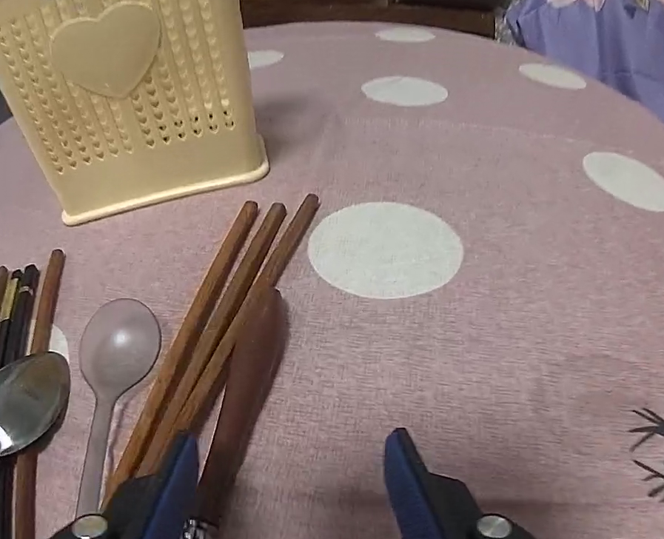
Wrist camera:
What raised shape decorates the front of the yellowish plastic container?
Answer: A heart
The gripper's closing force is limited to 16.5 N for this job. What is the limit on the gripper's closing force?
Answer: 16.5 N
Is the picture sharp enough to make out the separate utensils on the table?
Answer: Yes, the image is a little soft, but the separate utensils are easy to make out.
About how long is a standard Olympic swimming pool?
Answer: 50 metres
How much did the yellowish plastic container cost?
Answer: Can't tell from the photo
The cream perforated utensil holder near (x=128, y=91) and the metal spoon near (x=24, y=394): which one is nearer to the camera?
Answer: The metal spoon.
